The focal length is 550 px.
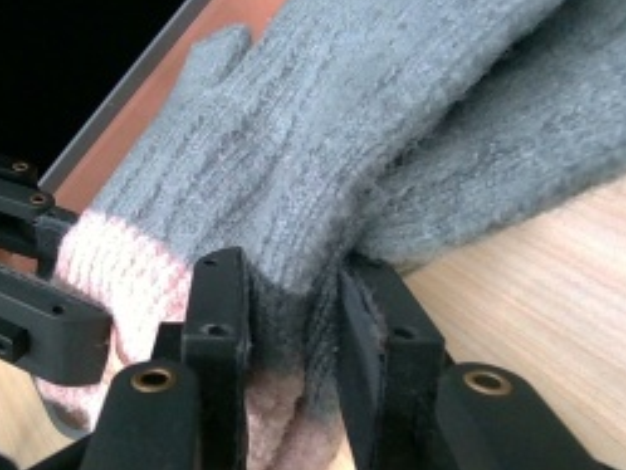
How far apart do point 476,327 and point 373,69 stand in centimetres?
18.6

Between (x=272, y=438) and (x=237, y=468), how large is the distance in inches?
0.83

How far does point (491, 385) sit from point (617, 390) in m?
0.187

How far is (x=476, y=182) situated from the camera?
90 millimetres

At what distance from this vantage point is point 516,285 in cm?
26.3

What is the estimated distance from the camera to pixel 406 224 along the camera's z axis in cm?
9.4

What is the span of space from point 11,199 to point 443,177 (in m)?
0.129

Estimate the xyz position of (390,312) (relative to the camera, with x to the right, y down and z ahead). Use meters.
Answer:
(0.011, 0.011, 0.079)

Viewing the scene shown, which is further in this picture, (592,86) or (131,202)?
(131,202)

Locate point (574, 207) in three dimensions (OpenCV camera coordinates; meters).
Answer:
(0.118, -0.012, 0.269)

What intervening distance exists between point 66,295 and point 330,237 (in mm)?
71

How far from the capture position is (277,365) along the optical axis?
0.312ft

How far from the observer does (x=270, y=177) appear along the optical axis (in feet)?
0.358

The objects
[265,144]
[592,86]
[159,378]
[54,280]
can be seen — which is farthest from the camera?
[54,280]

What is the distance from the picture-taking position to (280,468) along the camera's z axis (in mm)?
94

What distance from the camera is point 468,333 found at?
0.855 ft

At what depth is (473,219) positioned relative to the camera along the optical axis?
9.0 cm

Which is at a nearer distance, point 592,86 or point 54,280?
point 592,86

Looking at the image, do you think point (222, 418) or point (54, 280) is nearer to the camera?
point (222, 418)

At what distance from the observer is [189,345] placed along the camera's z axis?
0.225 ft

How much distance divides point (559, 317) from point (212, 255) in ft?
0.641

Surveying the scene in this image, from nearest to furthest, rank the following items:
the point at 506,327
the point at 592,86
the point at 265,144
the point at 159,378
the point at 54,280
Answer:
the point at 159,378 < the point at 592,86 < the point at 265,144 < the point at 54,280 < the point at 506,327

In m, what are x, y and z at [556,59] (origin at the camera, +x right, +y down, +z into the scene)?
(0.037, -0.027, 0.091)
